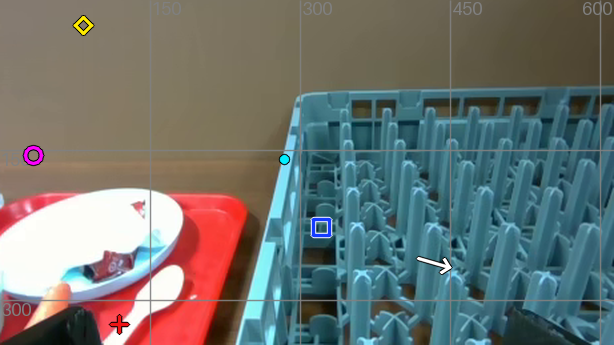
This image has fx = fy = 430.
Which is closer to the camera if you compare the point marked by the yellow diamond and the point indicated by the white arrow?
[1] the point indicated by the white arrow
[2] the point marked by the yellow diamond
[1]
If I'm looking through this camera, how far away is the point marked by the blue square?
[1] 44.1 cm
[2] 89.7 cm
[1]
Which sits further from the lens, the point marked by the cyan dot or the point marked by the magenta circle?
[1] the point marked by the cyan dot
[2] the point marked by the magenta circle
[2]
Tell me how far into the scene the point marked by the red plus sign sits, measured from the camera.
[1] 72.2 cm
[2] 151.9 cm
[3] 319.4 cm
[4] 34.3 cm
[4]
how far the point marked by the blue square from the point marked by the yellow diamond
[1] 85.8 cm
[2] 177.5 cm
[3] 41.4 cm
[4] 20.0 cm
[3]
